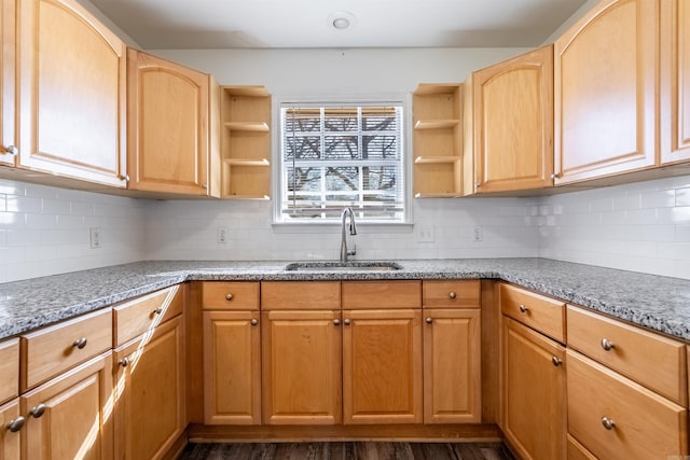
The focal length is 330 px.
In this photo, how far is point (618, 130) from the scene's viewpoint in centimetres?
134

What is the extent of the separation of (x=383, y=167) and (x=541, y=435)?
175 cm

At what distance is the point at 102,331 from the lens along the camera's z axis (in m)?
1.16

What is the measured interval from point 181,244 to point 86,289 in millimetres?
1066

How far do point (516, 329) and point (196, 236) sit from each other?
2.06 metres

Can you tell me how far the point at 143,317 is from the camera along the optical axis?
1.38m

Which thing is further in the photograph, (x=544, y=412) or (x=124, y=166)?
(x=124, y=166)

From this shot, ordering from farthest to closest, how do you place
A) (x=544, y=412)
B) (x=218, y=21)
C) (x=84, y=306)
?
(x=218, y=21) > (x=544, y=412) > (x=84, y=306)

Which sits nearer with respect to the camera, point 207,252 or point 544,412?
point 544,412

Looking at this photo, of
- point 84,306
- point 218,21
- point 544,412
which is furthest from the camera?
point 218,21

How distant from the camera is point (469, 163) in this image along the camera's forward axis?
2045mm

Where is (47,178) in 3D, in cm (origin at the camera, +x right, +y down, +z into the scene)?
(-128, -22, 142)

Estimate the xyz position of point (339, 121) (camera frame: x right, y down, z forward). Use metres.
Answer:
(-0.04, -0.79, 2.40)

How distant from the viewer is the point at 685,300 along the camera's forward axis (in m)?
1.05

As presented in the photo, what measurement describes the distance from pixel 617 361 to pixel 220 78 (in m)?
2.64

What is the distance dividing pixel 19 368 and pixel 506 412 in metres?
1.90

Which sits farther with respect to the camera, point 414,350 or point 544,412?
point 414,350

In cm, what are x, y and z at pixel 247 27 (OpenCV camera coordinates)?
(-63, -130, 213)

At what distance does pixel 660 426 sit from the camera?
837mm

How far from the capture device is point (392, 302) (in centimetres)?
171

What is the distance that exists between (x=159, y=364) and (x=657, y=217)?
2.36 meters

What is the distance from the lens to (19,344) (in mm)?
877

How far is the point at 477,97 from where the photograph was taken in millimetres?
1965
